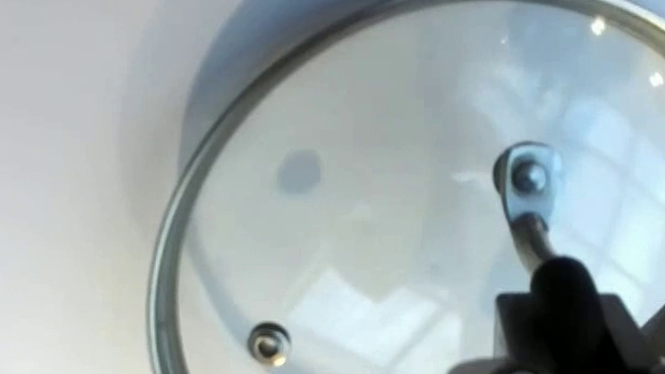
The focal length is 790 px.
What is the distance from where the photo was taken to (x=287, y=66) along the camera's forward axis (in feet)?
0.622

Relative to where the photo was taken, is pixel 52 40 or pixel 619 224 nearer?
pixel 52 40

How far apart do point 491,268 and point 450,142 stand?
0.136 feet

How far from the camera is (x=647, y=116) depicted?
199 millimetres

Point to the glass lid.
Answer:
(391, 203)

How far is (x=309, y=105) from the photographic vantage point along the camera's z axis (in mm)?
195

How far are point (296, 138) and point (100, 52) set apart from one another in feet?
0.158

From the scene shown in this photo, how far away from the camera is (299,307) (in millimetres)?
222

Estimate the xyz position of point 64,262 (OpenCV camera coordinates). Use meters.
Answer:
(-0.069, 0.020, 0.211)

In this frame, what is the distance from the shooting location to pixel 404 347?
0.229 meters

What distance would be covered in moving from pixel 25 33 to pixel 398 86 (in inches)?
3.32

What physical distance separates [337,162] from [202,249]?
4.3 centimetres

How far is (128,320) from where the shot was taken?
0.721ft

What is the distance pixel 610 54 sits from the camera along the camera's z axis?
0.630 ft

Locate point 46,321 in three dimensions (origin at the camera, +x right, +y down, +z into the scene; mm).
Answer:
(-76, 37, 218)

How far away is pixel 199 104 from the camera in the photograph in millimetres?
195

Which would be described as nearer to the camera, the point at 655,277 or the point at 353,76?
the point at 353,76
